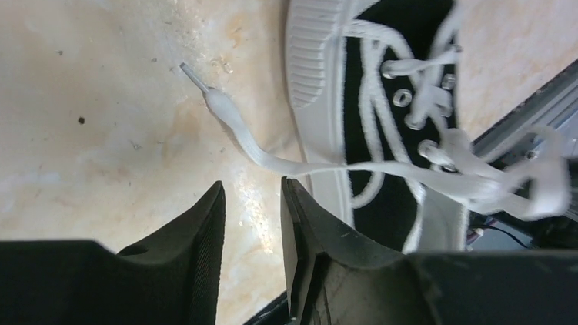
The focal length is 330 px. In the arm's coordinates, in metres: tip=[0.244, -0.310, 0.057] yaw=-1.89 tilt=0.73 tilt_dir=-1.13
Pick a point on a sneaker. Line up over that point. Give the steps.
Sneaker: at (372, 49)
Where the gripper would land: (215, 155)
Gap right in the picture: about 0.060 m
Gap up in the picture: about 0.057 m
Picture right, in the arm's axes = (cos(yaw), sin(yaw)) = (cos(-1.89), sin(-1.89)) = (-0.314, -0.949)
Picture up, in the arm's axes = (-sin(yaw), cos(yaw)) = (0.949, -0.314)
Move = gap right * picture right + gap up * picture up = 0.060 * (-0.314, -0.949) + 0.057 * (0.949, -0.314) = (0.035, -0.075) m
Goal = tip + move = (0.244, -0.310) + (0.035, -0.075) = (0.279, -0.385) m
Length of the move = sqrt(0.035^2 + (-0.075)^2) = 0.083 m
Lined up already (within 0.02 m)? 0.083 >= 0.02, so no
